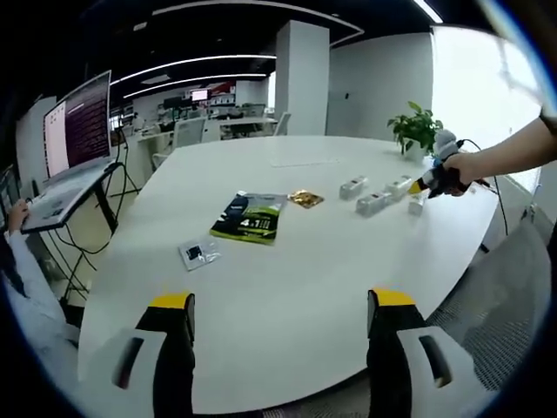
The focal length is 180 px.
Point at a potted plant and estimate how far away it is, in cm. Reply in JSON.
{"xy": [416, 131], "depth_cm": 73.7}
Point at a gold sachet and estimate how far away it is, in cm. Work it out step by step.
Position in the image: (305, 198)
Endpoints: (291, 193), (317, 204)
Size in pixels = √((317 − 291)² + (204 − 193)²) = 28 px
Physical size ≈ 6.8 cm
Distance = focal length × physical size / size in pixels = 180 × 6.8 / 28 = 43.7 cm
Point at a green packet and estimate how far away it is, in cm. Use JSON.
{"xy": [250, 218], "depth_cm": 34.9}
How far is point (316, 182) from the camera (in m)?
0.506
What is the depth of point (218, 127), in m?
2.161
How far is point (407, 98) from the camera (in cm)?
187.0
